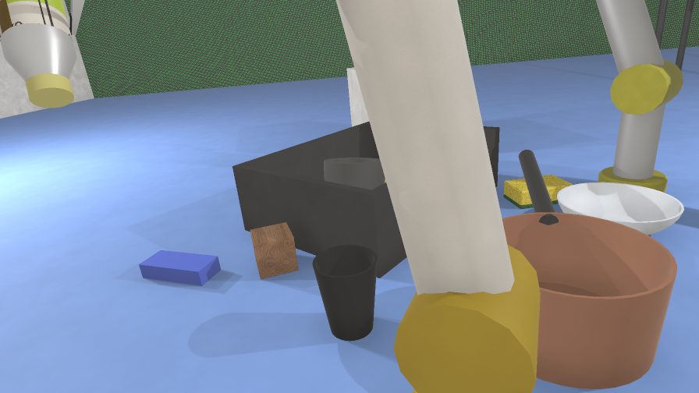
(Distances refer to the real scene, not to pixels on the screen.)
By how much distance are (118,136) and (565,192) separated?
5.756 feet

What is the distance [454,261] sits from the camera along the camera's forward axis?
22.6 centimetres

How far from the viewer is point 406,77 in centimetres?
20.0

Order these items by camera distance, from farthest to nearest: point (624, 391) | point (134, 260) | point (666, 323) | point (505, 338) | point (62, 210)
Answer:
1. point (62, 210)
2. point (134, 260)
3. point (666, 323)
4. point (624, 391)
5. point (505, 338)

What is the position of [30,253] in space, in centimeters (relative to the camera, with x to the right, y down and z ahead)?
(-56.5, 10.0, 73.3)

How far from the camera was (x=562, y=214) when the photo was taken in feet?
1.550

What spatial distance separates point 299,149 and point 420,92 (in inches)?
23.94

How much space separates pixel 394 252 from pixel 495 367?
0.349 m

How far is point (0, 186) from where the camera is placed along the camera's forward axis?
1.178 m

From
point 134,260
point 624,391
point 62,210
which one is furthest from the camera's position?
point 62,210

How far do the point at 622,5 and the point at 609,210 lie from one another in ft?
1.066

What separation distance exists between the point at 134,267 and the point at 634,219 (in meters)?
0.780

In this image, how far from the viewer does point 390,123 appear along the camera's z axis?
213 mm

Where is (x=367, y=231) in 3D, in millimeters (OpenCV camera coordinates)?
(23, 46, 541)

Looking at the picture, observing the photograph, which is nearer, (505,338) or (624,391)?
(505,338)

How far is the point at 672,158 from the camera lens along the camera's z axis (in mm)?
892

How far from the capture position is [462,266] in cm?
22.5

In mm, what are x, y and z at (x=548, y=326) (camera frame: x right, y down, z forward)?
(169, 110, 350)

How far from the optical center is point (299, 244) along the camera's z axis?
64.9cm

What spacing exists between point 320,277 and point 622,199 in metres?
0.541

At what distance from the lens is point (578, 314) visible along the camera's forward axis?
0.335 m

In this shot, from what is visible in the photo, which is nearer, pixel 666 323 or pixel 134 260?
pixel 666 323

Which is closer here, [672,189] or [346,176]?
[346,176]
